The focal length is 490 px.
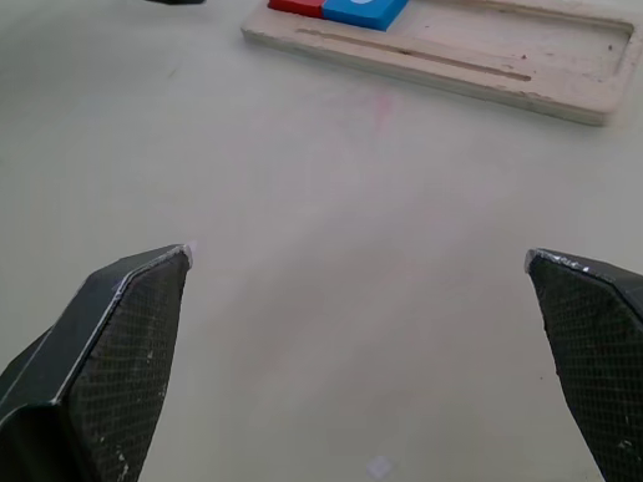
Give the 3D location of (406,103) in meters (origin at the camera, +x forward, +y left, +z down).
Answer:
(0.201, -0.035, -0.056)

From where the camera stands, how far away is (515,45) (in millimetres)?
207

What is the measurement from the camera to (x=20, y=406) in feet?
0.179

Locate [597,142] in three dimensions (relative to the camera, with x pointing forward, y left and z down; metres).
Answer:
(0.171, -0.097, -0.035)

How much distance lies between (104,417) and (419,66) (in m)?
0.191

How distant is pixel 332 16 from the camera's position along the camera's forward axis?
234 mm

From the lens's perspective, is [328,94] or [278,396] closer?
[278,396]

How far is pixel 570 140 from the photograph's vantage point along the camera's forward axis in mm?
174

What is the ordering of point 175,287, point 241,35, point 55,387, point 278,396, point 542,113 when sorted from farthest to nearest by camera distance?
1. point 241,35
2. point 542,113
3. point 278,396
4. point 175,287
5. point 55,387

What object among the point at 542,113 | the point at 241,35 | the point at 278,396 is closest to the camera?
the point at 278,396

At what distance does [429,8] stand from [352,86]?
6.2cm

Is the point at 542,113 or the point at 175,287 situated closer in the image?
the point at 175,287

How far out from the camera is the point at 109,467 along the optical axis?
0.209 feet

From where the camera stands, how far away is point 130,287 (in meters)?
0.073

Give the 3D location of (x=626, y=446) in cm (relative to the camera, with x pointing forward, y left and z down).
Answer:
(7.0, -4.3, 2.9)

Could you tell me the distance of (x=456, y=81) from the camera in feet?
0.659

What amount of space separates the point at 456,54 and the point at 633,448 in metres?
0.180

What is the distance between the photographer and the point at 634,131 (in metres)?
0.169

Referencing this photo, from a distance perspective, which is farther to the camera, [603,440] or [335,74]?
[335,74]

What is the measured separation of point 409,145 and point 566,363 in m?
0.117

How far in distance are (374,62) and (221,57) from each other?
79mm

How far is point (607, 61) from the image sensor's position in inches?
7.49

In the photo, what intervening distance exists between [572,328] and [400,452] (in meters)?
0.056
